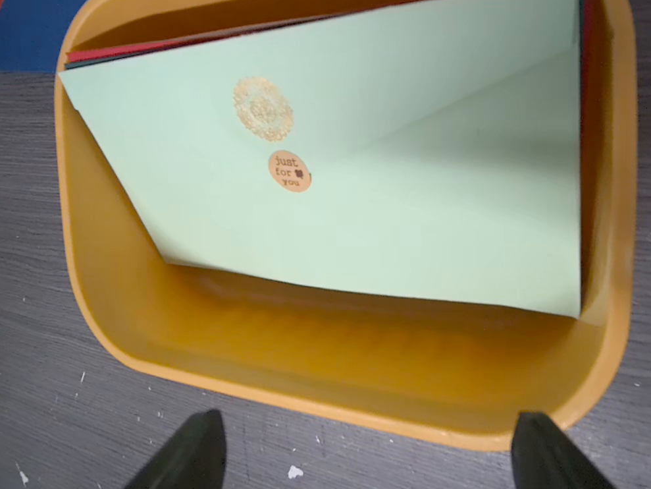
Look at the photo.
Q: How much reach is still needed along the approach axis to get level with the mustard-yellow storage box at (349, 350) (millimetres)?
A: The forward offset of the mustard-yellow storage box at (349, 350) from the gripper's fingertips along the tool axis is 81 millimetres.
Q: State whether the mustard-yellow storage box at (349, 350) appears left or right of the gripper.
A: Aligning the TCP with the mustard-yellow storage box at (349, 350) requires a shift to the left.
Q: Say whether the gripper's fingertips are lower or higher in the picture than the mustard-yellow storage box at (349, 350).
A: In the picture, the gripper's fingertips appear lower than the mustard-yellow storage box at (349, 350).
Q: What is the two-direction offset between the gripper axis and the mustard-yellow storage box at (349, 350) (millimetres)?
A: The in-plane displacement from the gripper axis to the mustard-yellow storage box at (349, 350) amounts to 16 millimetres left and 62 millimetres down.
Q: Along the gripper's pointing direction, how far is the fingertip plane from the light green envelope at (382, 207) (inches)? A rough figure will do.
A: The light green envelope at (382, 207) lies ahead of the gripper tips, along the gripper axis, by 3 inches.
